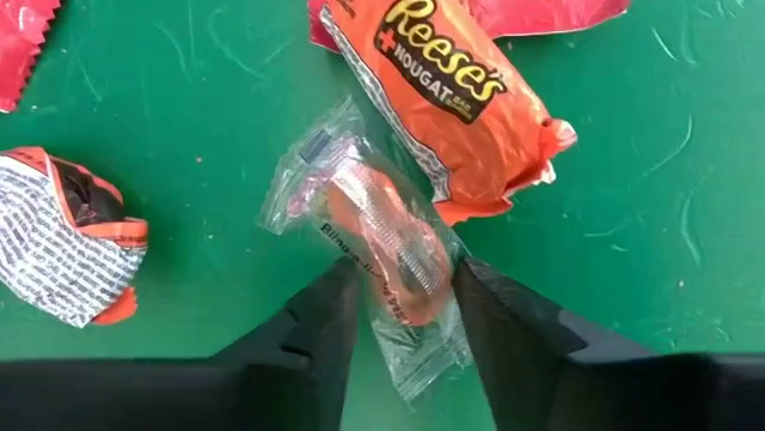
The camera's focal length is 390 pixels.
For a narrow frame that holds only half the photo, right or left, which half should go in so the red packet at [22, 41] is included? Left.
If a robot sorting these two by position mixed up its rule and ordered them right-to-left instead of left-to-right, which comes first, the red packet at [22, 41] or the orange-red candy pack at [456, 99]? The orange-red candy pack.
